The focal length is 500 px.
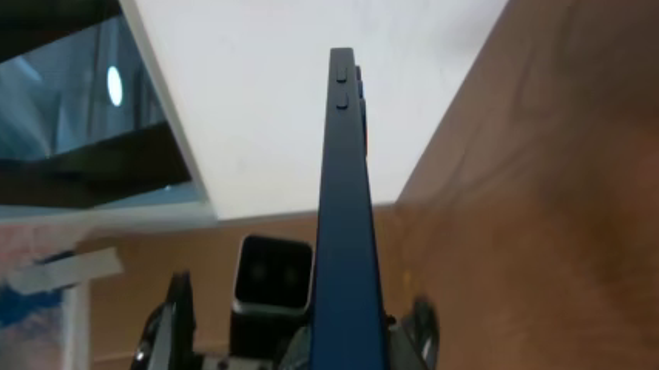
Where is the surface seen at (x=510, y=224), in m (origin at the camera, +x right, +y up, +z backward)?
(0.190, -0.041, -0.524)

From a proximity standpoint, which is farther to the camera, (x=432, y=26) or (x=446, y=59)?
(x=446, y=59)

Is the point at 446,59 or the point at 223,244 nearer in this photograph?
the point at 446,59

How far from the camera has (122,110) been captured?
67.2cm

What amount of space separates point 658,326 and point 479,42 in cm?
33.3

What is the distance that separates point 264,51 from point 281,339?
0.337 m

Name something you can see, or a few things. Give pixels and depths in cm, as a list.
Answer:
- phone [349, 247]: 8.7 cm

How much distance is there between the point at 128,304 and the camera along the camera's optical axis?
88.4 centimetres

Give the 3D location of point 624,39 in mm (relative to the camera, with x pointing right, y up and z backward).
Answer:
(202, 100, -338)

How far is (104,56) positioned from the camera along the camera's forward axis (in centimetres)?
56.9

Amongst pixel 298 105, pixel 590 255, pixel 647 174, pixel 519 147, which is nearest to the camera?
pixel 647 174

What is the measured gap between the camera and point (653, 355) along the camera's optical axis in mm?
335

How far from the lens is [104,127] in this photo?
70.4cm

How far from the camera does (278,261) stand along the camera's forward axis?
27.9 cm

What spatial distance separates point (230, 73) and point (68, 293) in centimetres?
56.7

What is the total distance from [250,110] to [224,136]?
77 millimetres

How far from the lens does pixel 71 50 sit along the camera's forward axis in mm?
558

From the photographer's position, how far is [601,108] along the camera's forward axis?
368 mm
